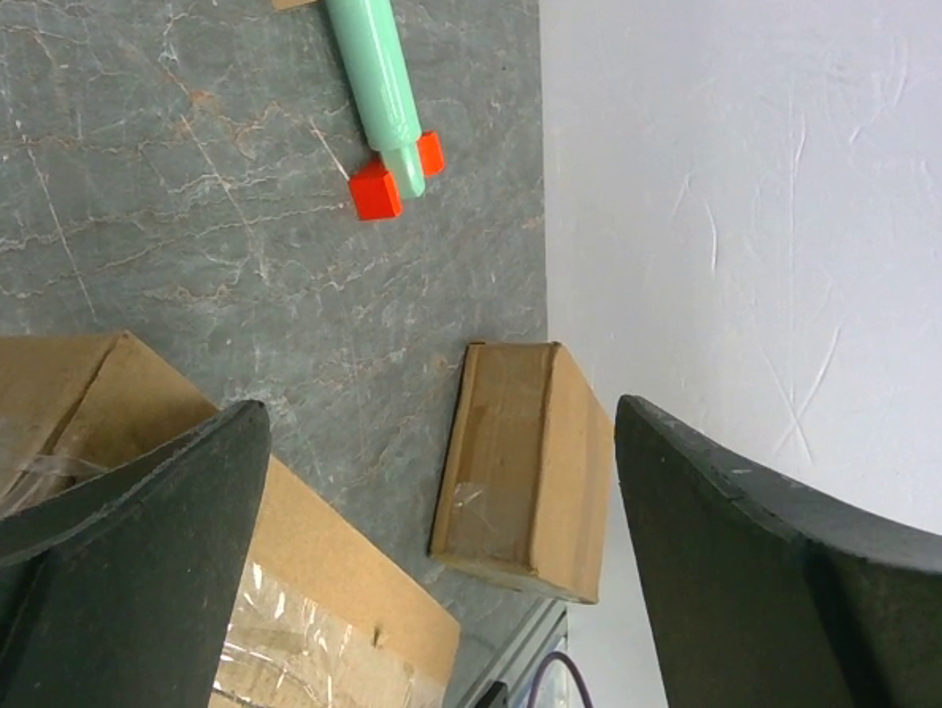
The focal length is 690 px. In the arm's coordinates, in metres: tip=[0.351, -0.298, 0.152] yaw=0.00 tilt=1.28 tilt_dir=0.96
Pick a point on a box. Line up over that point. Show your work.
Box: pixel (522, 508)
Where the gripper would land: (13, 393)
Error right in the picture ≈ 0.306 m
Error up in the picture ≈ -0.097 m
Picture right, in the arm's axes = (cos(yaw), sin(yaw)) = (cos(0.00), sin(0.00)) = (1.000, 0.000)
Picture up, in the arm's axes = (-sin(yaw), cos(yaw)) = (0.000, 1.000)
Move = error right × picture right + error up × picture up = 0.306 × (1.000, 0.000) + (-0.097) × (0.000, 1.000) = (0.306, -0.097) m
Goal = tip + move = (0.351, -0.298) + (0.306, -0.097) = (0.657, -0.395) m
Distance to move = √(0.306² + (-0.097)²) = 0.321 m
Already lined up (within 0.02 m)? 0.321 ≥ 0.02, so no
